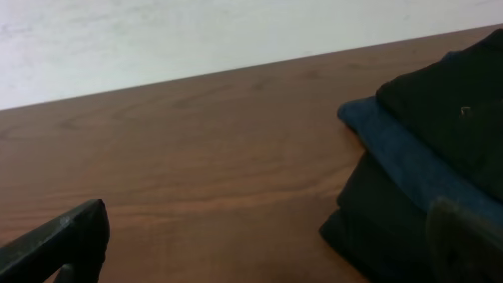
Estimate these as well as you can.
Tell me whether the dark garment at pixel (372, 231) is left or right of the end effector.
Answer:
The answer is right.
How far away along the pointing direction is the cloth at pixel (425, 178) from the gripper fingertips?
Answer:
The cloth at pixel (425, 178) is 15.6 cm ahead.
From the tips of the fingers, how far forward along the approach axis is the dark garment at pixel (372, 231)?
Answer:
Something like 12.5 cm.
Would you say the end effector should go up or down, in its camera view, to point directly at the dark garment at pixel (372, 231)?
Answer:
That's a move down.
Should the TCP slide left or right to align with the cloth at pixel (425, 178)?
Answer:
Right.
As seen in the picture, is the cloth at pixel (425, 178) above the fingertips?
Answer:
Yes.
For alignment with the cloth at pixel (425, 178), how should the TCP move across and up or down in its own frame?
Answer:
The gripper should go 13.8 cm right and 10.1 cm down.
